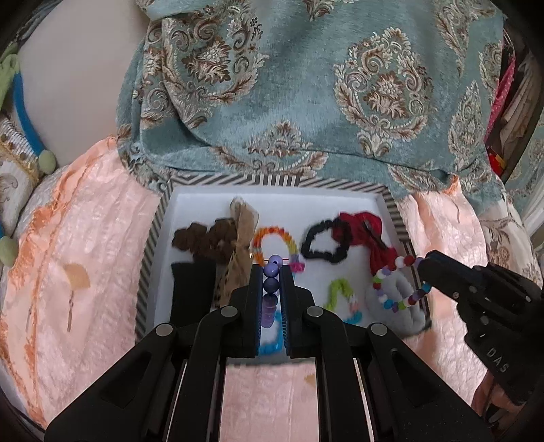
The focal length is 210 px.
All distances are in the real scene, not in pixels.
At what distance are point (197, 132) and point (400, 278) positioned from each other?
35.6 centimetres

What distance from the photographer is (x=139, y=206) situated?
10.85 inches

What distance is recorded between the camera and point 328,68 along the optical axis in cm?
25.6

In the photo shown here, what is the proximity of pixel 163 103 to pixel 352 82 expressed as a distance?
303 mm

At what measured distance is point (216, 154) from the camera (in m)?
0.32

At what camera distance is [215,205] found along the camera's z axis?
28.5cm

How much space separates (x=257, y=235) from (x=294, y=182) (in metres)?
0.09

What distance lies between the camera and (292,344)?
66 mm

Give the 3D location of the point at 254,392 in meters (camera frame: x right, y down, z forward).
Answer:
(-0.015, 0.171, 0.160)

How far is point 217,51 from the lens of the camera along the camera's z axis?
24.6 centimetres

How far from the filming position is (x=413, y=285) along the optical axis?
217 mm

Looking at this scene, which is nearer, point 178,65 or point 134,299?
point 134,299

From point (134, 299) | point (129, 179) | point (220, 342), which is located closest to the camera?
point (220, 342)

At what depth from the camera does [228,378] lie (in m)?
0.17

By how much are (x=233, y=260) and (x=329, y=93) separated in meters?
0.29

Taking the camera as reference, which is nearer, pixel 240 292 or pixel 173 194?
pixel 240 292

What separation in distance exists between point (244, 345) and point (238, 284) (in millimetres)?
132

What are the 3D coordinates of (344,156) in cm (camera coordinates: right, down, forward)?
(13.1, -11.6, 33.7)

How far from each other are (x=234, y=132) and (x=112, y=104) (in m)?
0.30

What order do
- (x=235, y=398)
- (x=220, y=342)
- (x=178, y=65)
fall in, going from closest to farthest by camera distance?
(x=220, y=342)
(x=235, y=398)
(x=178, y=65)

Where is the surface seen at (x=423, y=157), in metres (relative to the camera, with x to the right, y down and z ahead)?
(0.321, -0.136, 0.335)

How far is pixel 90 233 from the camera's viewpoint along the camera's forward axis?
23.7 cm

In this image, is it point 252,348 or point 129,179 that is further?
point 129,179
